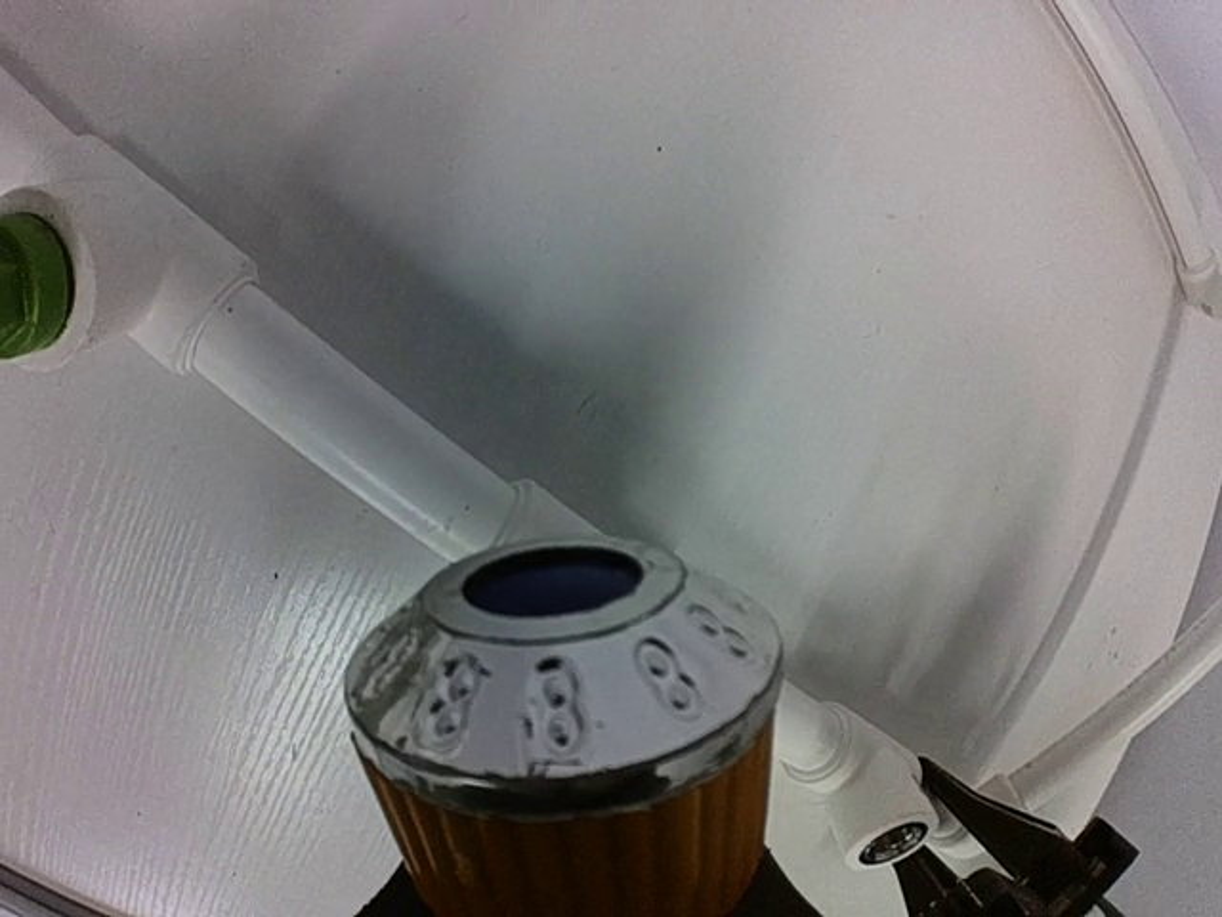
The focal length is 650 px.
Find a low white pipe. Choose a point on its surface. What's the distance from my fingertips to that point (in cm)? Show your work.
Where the fingertips would meet: at (596, 775), depth ≈ 9.4 cm
Low white pipe: at (256, 352), depth ≈ 13.2 cm
Forward = object depth - fingertip depth = 13.2 - 9.4 = 3.8 cm
Right of the fingertips ≈ -7.6 cm
Down from the fingertips ≈ -7.3 cm
Total distance = √(forward² + right² + down²) = √(3.8² + (-7.6)² + (-7.3)²) = 11.2 cm
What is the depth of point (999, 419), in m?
0.255
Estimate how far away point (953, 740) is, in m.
0.274
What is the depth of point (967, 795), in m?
0.206
